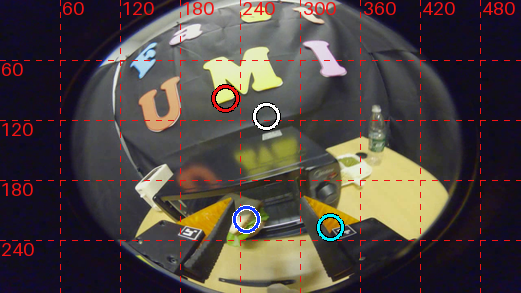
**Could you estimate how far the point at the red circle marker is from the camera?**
approximately 57.1 centimeters

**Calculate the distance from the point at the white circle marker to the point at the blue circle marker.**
approximately 51.0 centimeters

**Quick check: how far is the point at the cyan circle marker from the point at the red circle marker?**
approximately 64.7 centimeters

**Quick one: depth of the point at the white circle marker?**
approximately 60.7 centimeters

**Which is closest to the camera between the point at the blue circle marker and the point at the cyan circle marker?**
the point at the cyan circle marker

